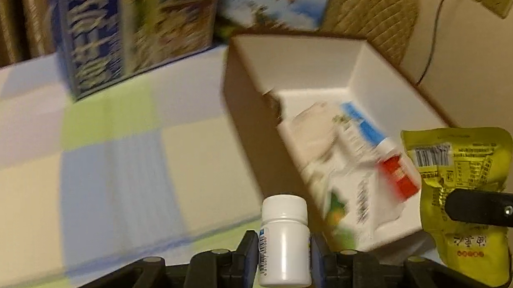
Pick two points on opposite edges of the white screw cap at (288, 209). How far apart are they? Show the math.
True size ≈ 2.4 cm
Edge pixels: (262, 208), (307, 210)
Size in the image = √((307 - 262)² + (210 - 208)²) = 45 px
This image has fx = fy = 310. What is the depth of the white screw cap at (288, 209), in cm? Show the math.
Distance = focal length · true size / size in the image = 310 · 2.4 / 45 = 16.5 cm
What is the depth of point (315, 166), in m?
0.388
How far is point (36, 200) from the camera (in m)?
0.284
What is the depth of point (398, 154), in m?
0.435
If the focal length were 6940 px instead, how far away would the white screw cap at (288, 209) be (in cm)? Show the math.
Distance = focal length · true size / size in the image = 6940 · 2.4 / 45 = 370.1 cm
